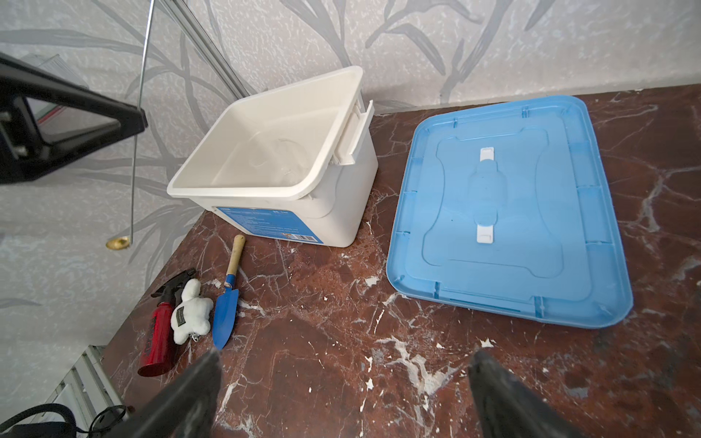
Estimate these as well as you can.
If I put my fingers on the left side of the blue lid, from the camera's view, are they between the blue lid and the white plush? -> yes
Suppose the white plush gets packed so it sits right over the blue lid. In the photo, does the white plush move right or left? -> right
